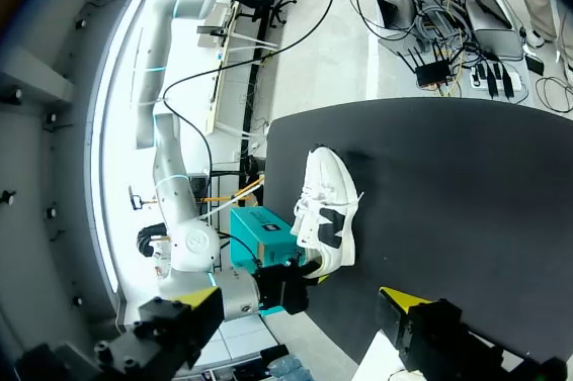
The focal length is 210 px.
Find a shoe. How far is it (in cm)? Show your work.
Location: (327, 205)
Opposite edges: (295, 210), (354, 214)
Size in the image = √((354 − 295)² + (214 − 210)²) = 59 px
True size ≈ 12.2 cm
Depth = focal length × true size / size in the image = 210 × 12.2 / 59 = 43.4 cm
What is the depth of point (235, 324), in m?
3.052
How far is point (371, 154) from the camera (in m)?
0.451
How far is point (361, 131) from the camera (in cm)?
46.5
